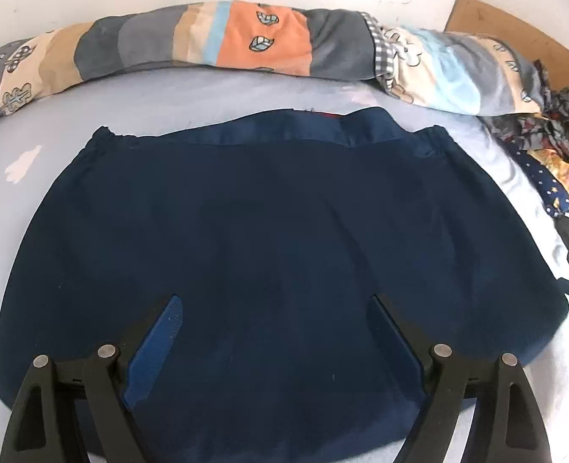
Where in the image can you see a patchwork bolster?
(234,42)
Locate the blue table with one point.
Not found
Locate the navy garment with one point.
(260,246)
